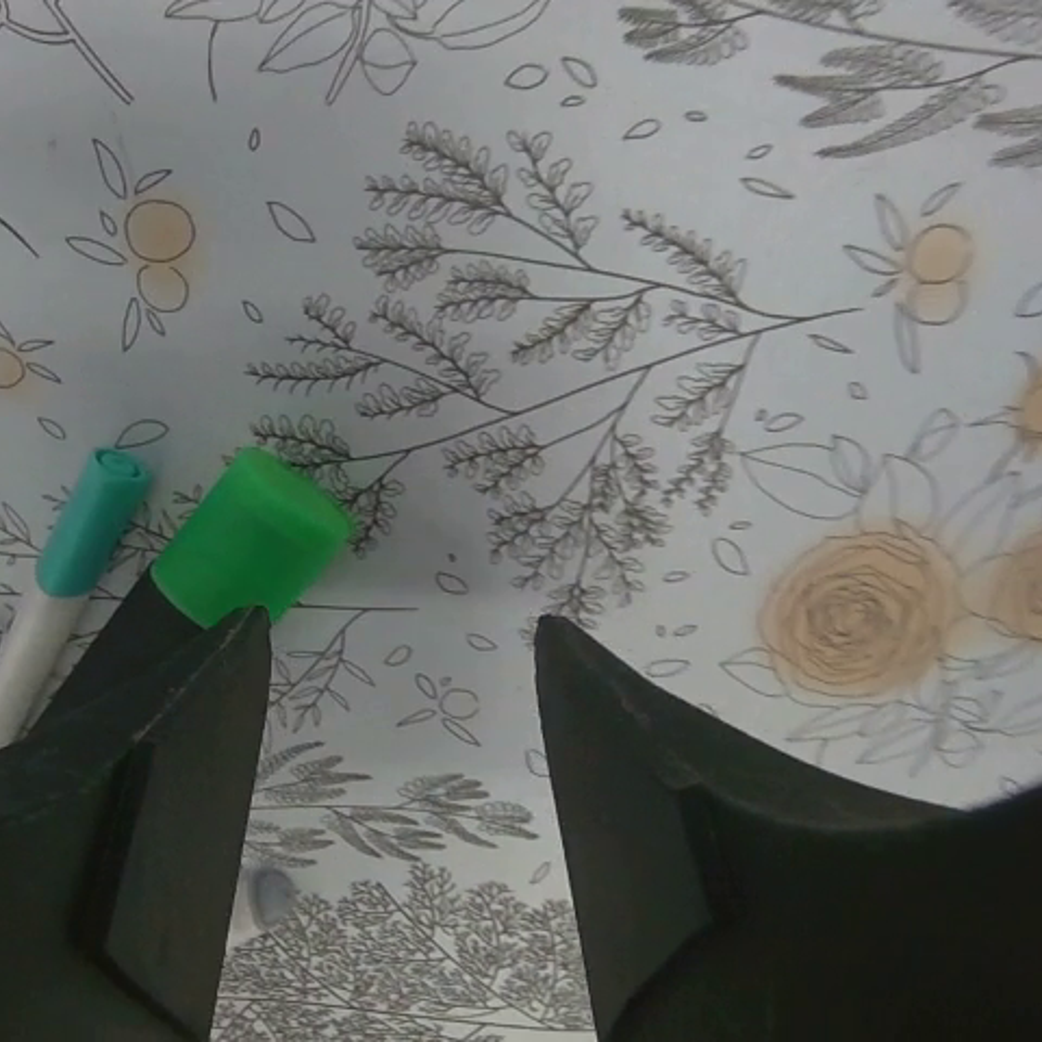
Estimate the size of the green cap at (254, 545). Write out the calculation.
True size ≈ 3.5 cm
Edges: (195, 622), (307, 478)
Size in pixels = sqrt((307 - 195)^2 + (622 - 478)^2) = 182 px
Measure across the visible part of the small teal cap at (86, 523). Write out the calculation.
True size ≈ 1.2 cm
Edges: (62, 510), (117, 539)
Size in pixels = sqrt((117 - 62)^2 + (539 - 510)^2) = 62 px
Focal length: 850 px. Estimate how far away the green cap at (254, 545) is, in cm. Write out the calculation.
Distance from the camera = focal length * true size / size in pixels = 850 * 3.5 / 182 = 16.3 cm
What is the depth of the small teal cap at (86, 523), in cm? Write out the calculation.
Distance from the camera = focal length * true size / size in pixels = 850 * 1.2 / 62 = 16.5 cm
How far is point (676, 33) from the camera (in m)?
0.14
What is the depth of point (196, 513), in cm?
16.1
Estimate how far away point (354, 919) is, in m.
0.21
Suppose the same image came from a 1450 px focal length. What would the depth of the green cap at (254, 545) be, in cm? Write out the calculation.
Distance from the camera = focal length * true size / size in pixels = 1450 * 3.5 / 182 = 27.9 cm
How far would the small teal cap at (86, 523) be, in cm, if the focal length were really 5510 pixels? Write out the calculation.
Distance from the camera = focal length * true size / size in pixels = 5510 * 1.2 / 62 = 106.6 cm
